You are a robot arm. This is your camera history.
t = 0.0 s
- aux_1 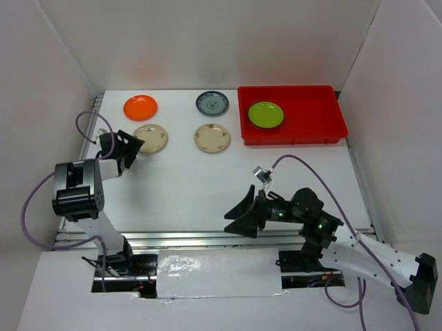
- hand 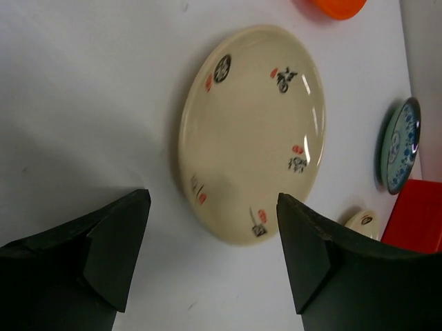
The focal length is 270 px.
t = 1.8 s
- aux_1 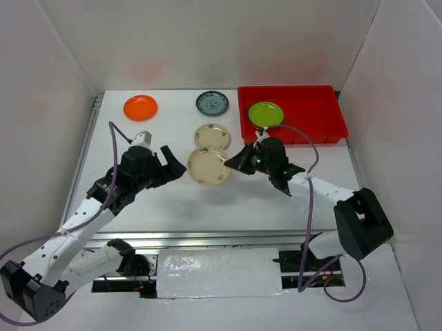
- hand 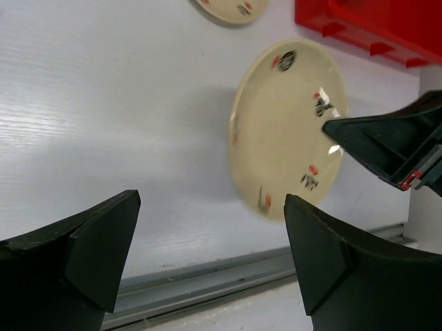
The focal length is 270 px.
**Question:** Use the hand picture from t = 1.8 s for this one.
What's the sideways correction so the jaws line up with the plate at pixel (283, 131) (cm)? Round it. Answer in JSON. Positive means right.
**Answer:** {"right_cm": 6}

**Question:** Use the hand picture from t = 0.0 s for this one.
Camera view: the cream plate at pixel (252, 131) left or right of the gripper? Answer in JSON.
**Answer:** {"estimate": "right"}

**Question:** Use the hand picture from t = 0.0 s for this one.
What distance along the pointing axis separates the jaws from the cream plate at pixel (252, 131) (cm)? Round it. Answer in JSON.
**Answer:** {"estimate_cm": 6}

